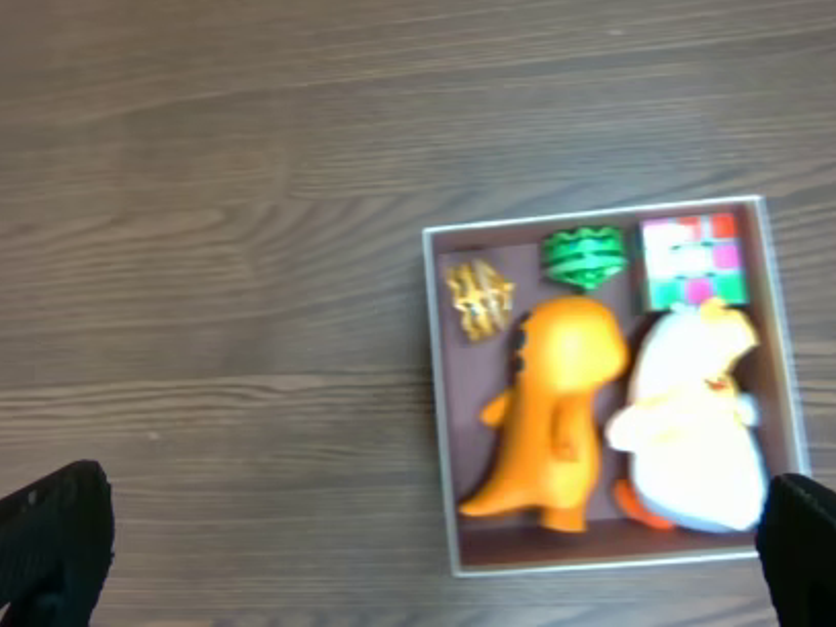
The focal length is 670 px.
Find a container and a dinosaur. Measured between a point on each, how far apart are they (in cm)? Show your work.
Container: pixel (472, 375), depth ~ 45.6 cm
Dinosaur: pixel (544, 412), depth ~ 39.1 cm
Offset across the image ~ 4.0 cm
Depth offset = 45.6 - 39.1 = 6.5 cm
Distance = sqrt(offset across the image**2 + depth offset**2) = sqrt(4.0**2 + 6.5**2) = 7.6 cm
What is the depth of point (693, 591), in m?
0.427
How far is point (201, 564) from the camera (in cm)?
45.2
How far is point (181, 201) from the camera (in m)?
0.489
